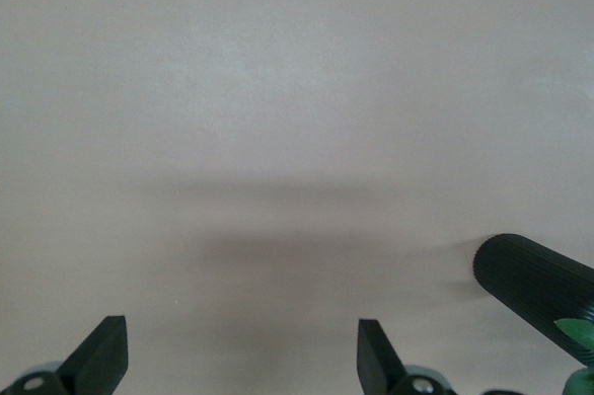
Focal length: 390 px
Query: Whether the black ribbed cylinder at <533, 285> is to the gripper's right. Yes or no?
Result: yes
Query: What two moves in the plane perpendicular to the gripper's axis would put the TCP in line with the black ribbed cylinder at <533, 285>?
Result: right: 32.4 centimetres, down: 9.4 centimetres
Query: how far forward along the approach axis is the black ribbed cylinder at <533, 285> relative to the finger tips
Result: roughly 28.5 centimetres
